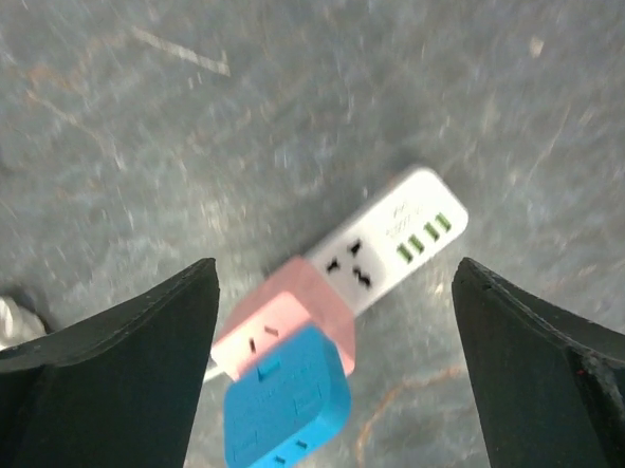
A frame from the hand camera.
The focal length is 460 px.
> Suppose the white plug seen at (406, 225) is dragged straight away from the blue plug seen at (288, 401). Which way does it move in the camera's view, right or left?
Right
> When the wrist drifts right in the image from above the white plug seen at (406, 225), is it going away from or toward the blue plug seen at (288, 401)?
Away from
